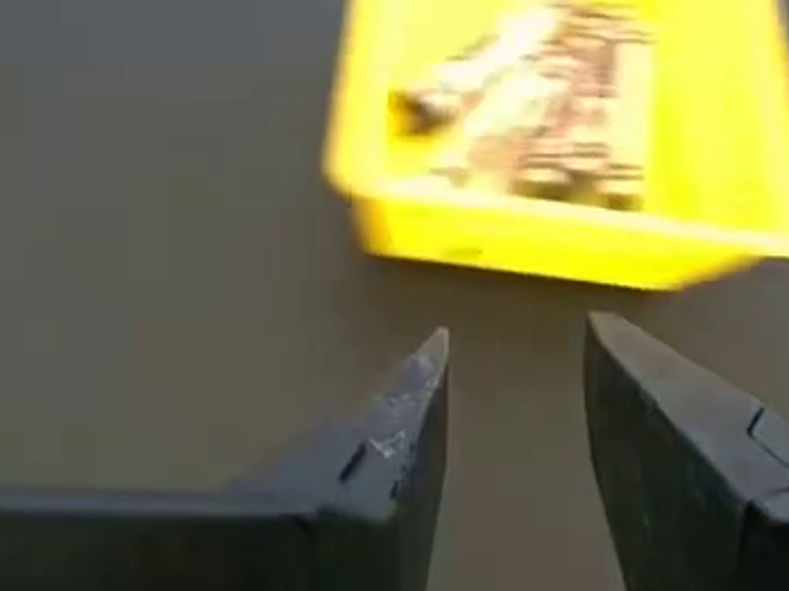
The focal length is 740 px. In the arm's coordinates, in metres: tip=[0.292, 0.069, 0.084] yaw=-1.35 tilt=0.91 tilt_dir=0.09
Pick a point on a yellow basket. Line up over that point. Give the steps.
Yellow basket: pixel (572, 62)
Going straight down, the gripper lands at: (412, 482)
Offset right in the image ≈ 0.050 m
Offset up in the image ≈ 0.135 m
Image right, in the arm's axes = (cos(yaw), sin(yaw)) = (cos(-1.35), sin(-1.35)) = (0.219, -0.976)
Image up, in the arm's axes = (-sin(yaw), cos(yaw)) = (0.976, 0.219)
Move = offset right × image right + offset up × image up = 0.050 × (0.219, -0.976) + 0.135 × (0.976, 0.219) = (0.143, -0.019) m
New position = tip + move = (0.292, 0.069) + (0.143, -0.019) = (0.435, 0.050) m
Distance to move = √(0.143² + (-0.019)²) = 0.144 m
Lined up before the move (within 0.02 m)? 0.144 ≥ 0.02, so no
